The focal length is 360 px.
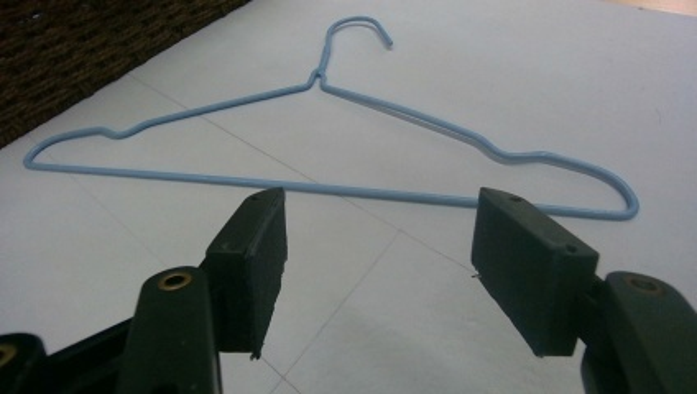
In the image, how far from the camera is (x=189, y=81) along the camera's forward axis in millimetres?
300

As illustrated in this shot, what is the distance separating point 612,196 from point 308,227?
168mm

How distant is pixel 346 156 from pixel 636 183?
16.6 cm

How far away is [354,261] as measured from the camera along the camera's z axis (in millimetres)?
186

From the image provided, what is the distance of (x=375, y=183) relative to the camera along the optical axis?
215 millimetres

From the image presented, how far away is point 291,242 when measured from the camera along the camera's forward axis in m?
0.197

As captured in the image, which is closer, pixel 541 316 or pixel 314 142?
pixel 541 316

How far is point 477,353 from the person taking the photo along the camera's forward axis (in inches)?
6.04

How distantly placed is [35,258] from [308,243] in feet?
0.528

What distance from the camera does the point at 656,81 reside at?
0.798 feet

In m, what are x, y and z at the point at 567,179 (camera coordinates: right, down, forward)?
(0.126, -0.010, 0.203)

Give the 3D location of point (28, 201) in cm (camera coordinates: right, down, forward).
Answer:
(-21.1, 0.2, 23.5)

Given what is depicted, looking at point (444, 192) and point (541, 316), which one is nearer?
point (541, 316)

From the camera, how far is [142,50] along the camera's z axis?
317 mm

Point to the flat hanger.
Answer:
[329, 186]

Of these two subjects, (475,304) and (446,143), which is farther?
(446,143)

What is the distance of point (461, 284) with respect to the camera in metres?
0.173

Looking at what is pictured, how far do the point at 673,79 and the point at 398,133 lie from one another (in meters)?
0.192
